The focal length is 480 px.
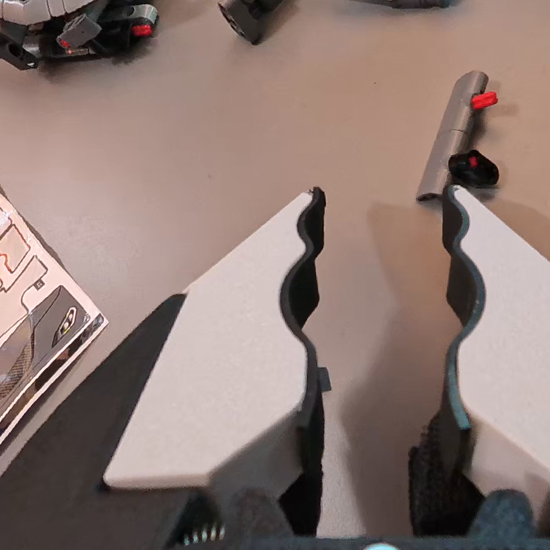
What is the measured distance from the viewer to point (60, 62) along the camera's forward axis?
27.7 cm

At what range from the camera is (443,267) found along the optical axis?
15.0 centimetres

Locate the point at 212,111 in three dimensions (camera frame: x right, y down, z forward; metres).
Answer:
(-0.025, -0.072, 0.218)

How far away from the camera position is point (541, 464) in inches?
2.31

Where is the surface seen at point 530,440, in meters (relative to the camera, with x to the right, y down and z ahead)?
(0.035, 0.023, 0.061)

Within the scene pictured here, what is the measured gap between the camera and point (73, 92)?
0.868 ft

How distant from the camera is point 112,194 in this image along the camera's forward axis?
231 millimetres

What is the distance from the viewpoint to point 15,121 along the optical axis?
10.97 inches

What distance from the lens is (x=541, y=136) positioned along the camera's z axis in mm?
144

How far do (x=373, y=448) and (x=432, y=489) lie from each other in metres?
0.021

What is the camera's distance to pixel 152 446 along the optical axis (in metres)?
0.073

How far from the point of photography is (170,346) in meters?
0.088

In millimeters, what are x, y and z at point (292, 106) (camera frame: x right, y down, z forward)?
(9, -70, 198)
